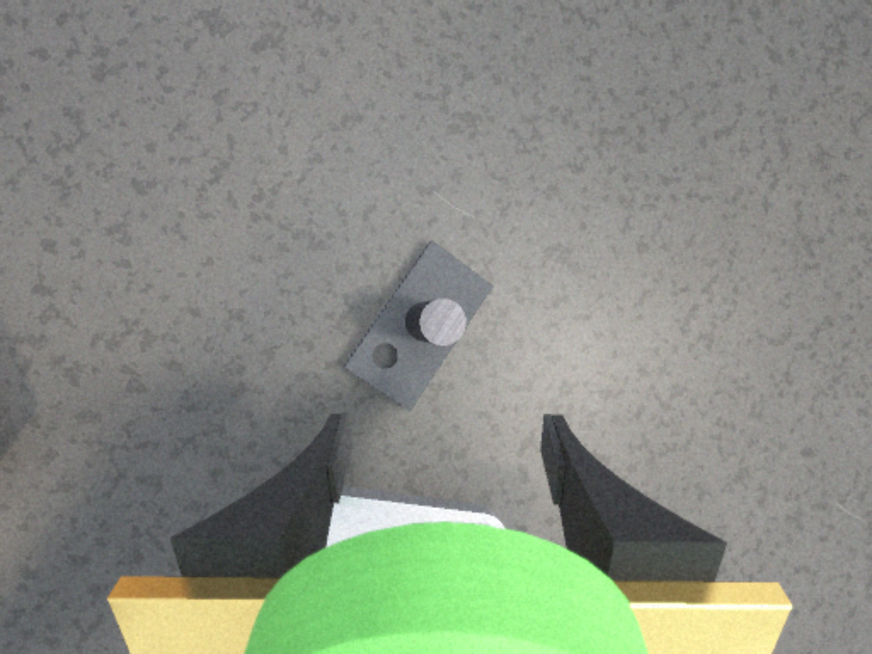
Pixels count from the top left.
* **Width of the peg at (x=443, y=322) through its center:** 1.8 cm
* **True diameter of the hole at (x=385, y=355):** 1.1 cm
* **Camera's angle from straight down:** 11 degrees
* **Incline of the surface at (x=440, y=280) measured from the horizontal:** 0 degrees
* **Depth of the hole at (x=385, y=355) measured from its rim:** 0.6 cm
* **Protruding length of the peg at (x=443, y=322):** 3.9 cm
